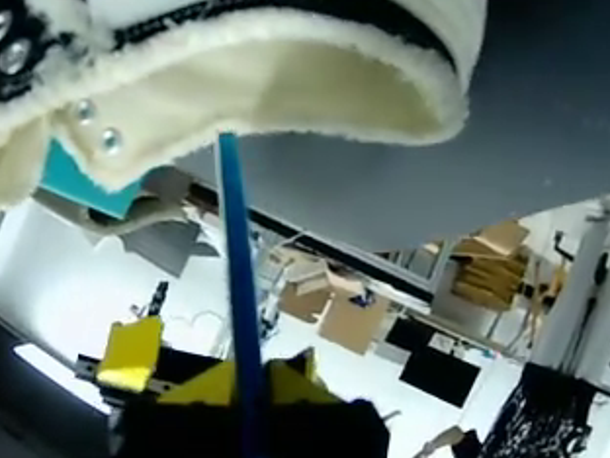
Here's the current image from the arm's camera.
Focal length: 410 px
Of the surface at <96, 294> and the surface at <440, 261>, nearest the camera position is the surface at <440, 261>.
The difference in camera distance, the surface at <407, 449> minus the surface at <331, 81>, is 3.2 m.
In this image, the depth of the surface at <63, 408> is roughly 3.2 m.
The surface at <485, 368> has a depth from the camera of 3.4 m.
